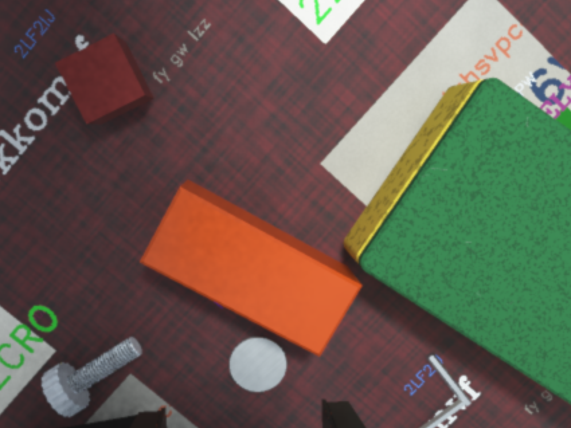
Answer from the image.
- What is the true 3D distance from the block at <251, 267> to the sponge at <544, 251>?
- Close to 9.4 cm.
- What is the true 3D distance from the point at <305, 59> to the coin at <257, 364>?
- Roughly 11.6 cm.
- Please tell me the depth of the hex key at <440, 416> as seen from the camera.
- About 24.4 cm.
- How far does the block at <251, 267> lie from the point of view of this shot?
- Around 20.1 cm.
- More than 10 cm between the camera and the bolt at <74, 383>? True or false?
- True.
- Compared with the coin at <257, 364>, is the sponge at <544, 251> farther from the camera? True or false?
- False.
